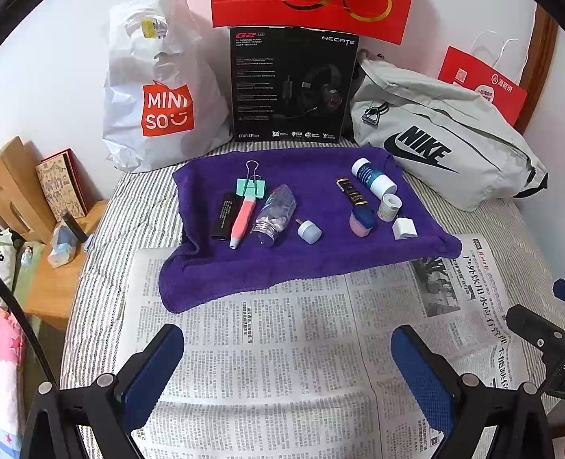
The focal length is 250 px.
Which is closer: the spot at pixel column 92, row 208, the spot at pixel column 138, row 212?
The spot at pixel column 138, row 212 is closest.
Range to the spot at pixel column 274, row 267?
Roughly 259 mm.
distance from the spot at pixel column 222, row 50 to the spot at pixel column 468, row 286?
Estimated: 541 mm.
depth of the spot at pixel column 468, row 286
Looks like 276 mm.
